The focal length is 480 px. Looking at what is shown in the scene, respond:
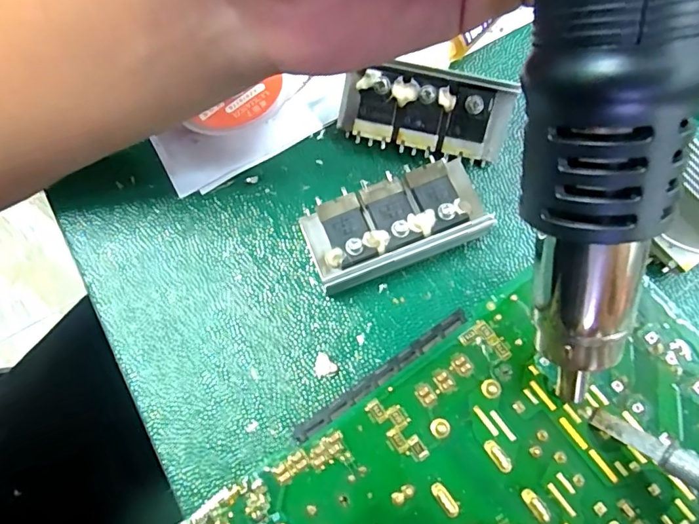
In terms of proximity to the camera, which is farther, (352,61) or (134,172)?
(134,172)

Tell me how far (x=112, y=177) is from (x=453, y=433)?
6.75 inches

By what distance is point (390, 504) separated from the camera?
0.449ft

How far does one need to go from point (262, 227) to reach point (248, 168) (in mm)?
27

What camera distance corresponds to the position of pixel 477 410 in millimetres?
145

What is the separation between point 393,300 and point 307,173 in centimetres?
6.6

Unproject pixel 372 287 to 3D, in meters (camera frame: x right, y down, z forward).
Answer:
(0.009, 0.010, 0.191)

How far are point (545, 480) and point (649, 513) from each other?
0.095ft

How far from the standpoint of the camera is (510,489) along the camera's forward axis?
0.138 m

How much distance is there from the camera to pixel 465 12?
0.427ft

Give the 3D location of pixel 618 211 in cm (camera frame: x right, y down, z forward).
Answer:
(5.5, -1.0, 9.9)

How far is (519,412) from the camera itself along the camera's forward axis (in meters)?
0.145

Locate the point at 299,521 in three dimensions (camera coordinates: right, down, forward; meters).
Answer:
(-0.014, 0.073, 0.136)

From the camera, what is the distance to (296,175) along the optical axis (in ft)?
0.679

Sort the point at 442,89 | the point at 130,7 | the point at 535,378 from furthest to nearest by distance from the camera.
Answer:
the point at 442,89
the point at 535,378
the point at 130,7

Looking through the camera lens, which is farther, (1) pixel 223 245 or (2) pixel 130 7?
(1) pixel 223 245

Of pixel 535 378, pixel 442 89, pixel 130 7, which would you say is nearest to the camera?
pixel 130 7

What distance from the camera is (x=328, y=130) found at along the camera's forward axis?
21.2 centimetres

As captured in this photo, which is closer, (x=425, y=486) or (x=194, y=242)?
(x=425, y=486)

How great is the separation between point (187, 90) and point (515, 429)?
0.142 metres

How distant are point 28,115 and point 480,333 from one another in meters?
0.157

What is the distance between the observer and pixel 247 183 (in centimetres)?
20.6

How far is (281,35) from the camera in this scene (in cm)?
12.7
